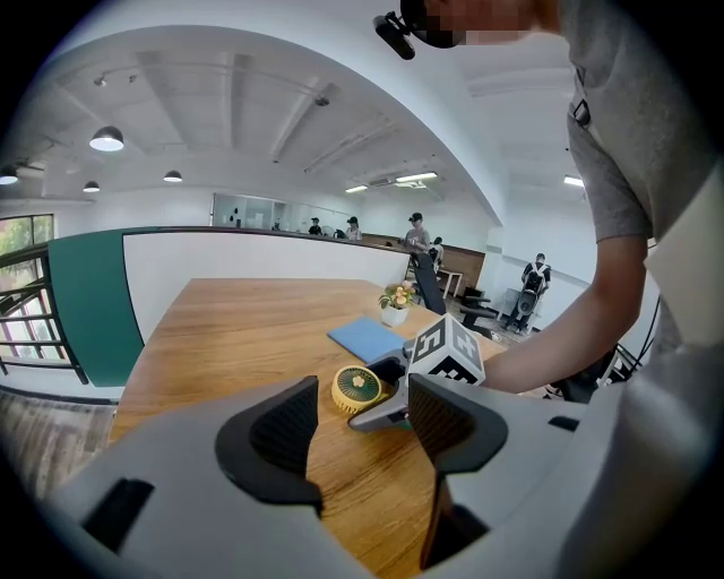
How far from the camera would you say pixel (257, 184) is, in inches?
172.5 in.
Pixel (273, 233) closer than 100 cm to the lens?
Yes.
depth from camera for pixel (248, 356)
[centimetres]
29.7 cm.
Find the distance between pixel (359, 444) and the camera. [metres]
0.183 m.
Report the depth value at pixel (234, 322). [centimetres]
39.3 cm.
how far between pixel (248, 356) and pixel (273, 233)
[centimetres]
65.5 cm.
